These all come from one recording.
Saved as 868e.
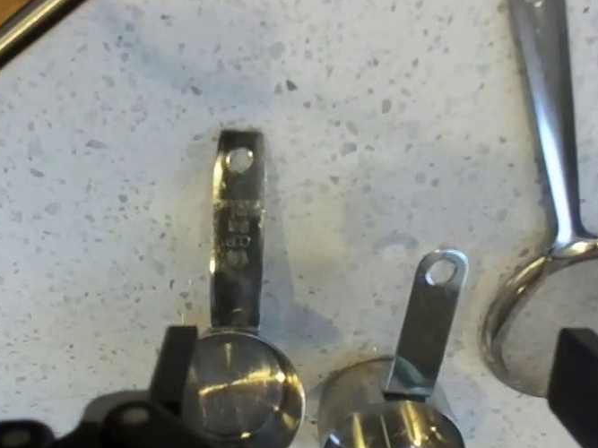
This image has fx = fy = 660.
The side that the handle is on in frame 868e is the right.
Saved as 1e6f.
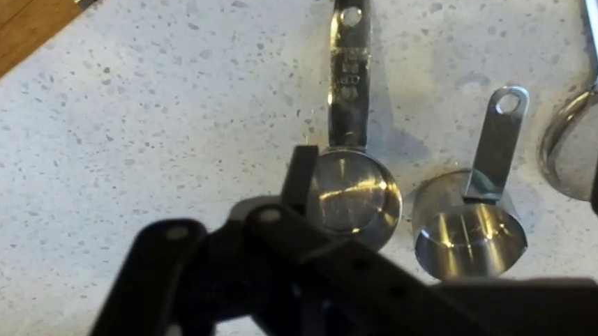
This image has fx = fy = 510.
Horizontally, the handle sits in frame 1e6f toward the right.
